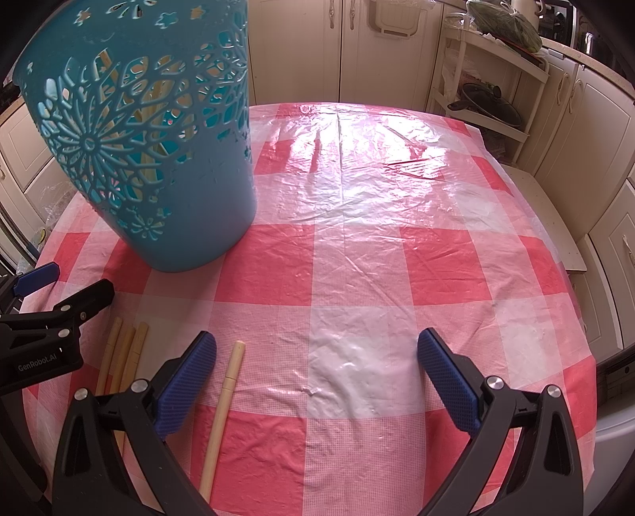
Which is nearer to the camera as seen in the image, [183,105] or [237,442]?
[183,105]

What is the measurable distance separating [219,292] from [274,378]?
5.7 centimetres

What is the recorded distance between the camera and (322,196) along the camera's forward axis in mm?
170

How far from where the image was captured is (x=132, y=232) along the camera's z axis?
9.9 cm

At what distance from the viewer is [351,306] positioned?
12.4 cm

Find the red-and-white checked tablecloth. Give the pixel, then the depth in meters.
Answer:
(357, 258), 0.140 meters

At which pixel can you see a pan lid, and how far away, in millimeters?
(492,103), 562 millimeters

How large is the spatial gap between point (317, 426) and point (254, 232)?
11.9 centimetres

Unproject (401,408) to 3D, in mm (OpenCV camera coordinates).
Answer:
(38, 65, 93)

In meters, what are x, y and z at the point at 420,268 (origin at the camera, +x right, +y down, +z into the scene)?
(0.060, 0.001, 0.135)

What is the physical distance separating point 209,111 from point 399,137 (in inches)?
8.11

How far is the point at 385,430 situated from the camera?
0.088 meters

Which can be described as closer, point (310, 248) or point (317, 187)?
point (310, 248)

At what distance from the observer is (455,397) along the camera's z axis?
0.067 meters

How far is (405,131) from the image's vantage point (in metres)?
0.228

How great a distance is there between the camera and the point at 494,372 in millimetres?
96

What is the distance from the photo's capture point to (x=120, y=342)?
10.7 centimetres

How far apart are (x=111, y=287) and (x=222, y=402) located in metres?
0.109

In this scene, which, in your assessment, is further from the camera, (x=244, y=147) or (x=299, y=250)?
(x=299, y=250)
